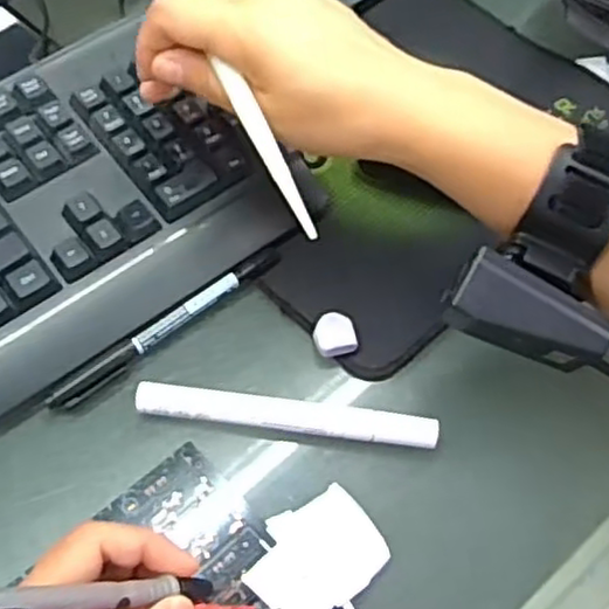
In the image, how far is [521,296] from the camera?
0.346 m

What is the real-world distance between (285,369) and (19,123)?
0.635ft

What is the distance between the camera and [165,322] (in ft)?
1.343

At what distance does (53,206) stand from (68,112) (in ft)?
0.191

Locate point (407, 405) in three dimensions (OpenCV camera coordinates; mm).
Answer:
(50, 49, 394)

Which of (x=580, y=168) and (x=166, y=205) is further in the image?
(x=166, y=205)

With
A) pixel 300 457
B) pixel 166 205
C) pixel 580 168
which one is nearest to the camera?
pixel 580 168

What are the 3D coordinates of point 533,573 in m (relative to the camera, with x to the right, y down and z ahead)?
(0.105, 0.123, 0.364)

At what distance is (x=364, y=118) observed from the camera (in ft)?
1.172

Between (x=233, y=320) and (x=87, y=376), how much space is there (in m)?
0.081

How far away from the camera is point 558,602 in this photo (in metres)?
0.357

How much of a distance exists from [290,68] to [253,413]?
156 millimetres

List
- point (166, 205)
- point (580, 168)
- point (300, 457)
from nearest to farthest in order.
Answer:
1. point (580, 168)
2. point (300, 457)
3. point (166, 205)

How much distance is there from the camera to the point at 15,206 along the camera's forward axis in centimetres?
41.1

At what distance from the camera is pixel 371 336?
1.372ft

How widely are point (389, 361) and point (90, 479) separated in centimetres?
15.9

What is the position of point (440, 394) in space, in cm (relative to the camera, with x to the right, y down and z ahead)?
(6.7, 4.5, 40.1)

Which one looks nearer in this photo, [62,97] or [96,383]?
[96,383]

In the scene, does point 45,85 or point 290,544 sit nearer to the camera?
point 290,544

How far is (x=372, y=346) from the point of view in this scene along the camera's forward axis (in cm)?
41.4

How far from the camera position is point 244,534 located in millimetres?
354

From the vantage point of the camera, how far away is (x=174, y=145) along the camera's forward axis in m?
0.436

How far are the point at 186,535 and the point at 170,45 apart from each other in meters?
0.220
